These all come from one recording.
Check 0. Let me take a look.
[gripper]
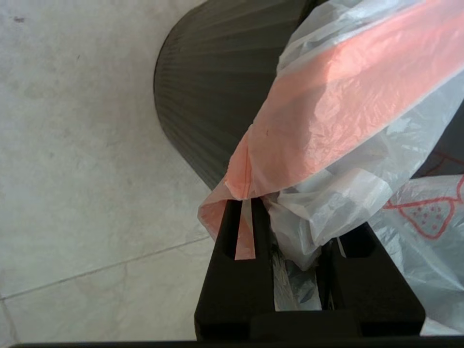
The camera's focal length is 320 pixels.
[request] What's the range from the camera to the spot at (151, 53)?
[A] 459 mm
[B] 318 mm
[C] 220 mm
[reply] [B]
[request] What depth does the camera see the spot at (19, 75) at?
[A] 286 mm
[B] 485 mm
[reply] [A]
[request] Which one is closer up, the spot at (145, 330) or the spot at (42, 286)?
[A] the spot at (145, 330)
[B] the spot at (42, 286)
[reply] [B]
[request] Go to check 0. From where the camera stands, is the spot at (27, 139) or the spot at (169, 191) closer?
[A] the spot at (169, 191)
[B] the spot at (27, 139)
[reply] [B]
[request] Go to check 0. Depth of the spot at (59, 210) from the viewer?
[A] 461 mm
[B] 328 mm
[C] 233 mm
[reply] [B]
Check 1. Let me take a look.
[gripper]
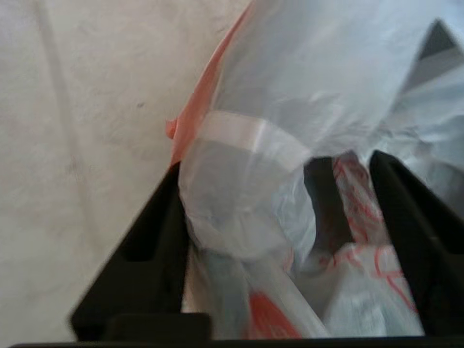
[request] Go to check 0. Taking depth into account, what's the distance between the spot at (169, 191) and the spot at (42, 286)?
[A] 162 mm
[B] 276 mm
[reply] [A]
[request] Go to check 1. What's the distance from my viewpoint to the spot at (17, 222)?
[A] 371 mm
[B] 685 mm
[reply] [A]
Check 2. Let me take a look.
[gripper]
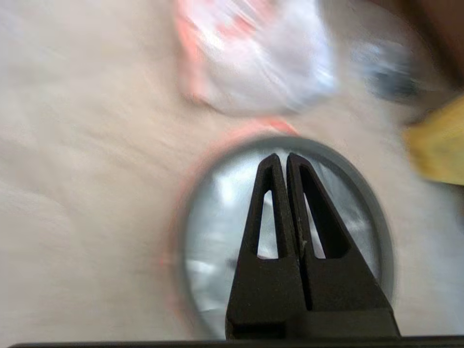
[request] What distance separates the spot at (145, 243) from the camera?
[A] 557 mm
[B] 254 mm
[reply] [A]
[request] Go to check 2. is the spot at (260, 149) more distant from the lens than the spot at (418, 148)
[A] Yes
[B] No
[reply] [B]
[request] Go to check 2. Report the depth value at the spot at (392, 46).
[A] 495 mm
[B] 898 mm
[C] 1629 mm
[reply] [B]
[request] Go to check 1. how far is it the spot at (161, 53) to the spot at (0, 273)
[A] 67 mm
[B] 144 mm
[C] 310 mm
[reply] [C]
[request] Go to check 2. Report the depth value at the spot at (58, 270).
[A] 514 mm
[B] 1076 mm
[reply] [A]
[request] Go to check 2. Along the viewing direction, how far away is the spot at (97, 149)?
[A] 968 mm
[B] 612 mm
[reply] [B]
